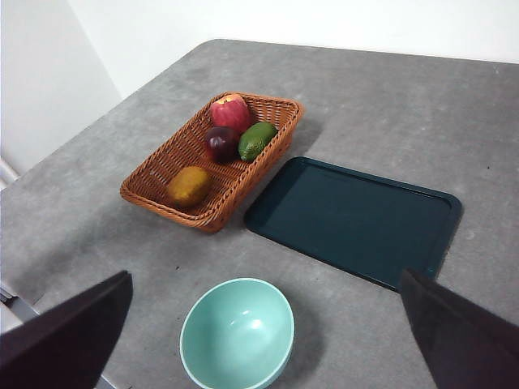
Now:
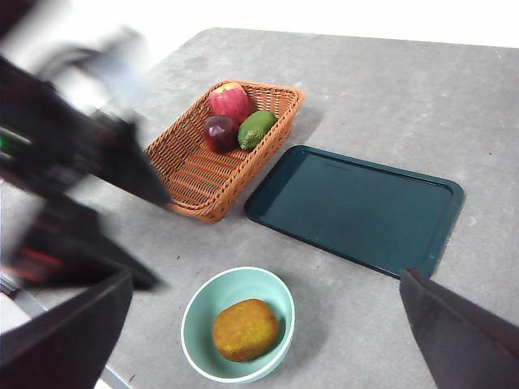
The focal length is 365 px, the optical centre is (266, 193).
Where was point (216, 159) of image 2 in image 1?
[216, 169]
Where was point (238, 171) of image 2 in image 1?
[238, 182]
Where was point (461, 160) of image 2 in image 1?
[459, 174]
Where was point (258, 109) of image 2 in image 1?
[259, 120]
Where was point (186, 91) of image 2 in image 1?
[187, 101]
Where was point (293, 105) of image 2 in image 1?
[293, 117]
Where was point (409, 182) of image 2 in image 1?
[408, 195]
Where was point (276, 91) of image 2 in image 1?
[277, 104]
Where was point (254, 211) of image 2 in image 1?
[253, 222]
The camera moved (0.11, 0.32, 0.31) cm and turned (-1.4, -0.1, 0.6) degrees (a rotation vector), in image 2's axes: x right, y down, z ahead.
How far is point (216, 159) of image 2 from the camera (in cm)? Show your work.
In image 1: (216, 169)
Lens distortion: small
Corrected for the turn = (216, 169) rotated by (1.4, 0.1, -0.6) degrees = (216, 161)
Parallax in y = 161 - 159 = 2 px, too small to triangulate
Depth ≈ 62.9 cm
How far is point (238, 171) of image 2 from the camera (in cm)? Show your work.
In image 1: (238, 182)
Lens distortion: small
Corrected for the turn = (238, 182) rotated by (1.4, 0.1, -0.6) degrees = (238, 173)
Parallax in y = 173 - 171 = 2 px, too small to triangulate
Depth ≈ 52.0 cm
